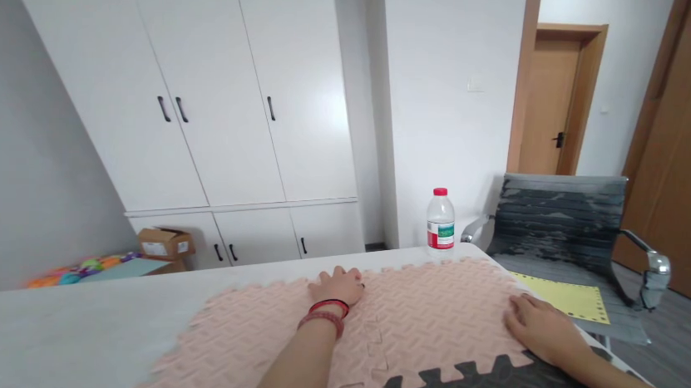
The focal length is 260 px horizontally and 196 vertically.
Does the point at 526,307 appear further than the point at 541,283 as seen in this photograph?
No

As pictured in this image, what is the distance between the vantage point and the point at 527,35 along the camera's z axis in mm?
1001

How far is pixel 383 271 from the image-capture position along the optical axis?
57.1 centimetres

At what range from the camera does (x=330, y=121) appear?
49.41 inches

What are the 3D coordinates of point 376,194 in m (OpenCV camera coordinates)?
(0.233, 0.006, 1.933)

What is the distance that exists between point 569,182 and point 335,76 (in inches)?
46.26

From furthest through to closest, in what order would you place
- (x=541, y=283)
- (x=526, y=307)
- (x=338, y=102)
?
(x=338, y=102), (x=541, y=283), (x=526, y=307)

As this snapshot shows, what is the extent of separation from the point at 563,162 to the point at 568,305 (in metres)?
3.106

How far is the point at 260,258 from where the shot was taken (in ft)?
5.278

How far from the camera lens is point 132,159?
4.545 feet

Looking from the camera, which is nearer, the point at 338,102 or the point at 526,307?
the point at 526,307

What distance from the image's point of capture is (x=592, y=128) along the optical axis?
98.56 inches

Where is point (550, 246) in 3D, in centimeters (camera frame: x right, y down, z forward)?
(93.4, 32.1, 103.2)

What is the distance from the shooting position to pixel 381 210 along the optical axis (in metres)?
1.951

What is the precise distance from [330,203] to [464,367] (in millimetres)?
1187

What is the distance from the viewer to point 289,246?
1566 millimetres

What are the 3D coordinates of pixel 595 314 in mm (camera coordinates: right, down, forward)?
(748, 481, 642)

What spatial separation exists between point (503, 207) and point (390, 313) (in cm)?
100.9

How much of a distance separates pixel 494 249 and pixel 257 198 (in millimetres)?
1246

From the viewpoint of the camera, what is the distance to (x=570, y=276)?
2.774ft

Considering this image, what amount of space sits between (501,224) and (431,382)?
1.115 metres

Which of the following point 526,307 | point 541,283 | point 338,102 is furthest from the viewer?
point 338,102
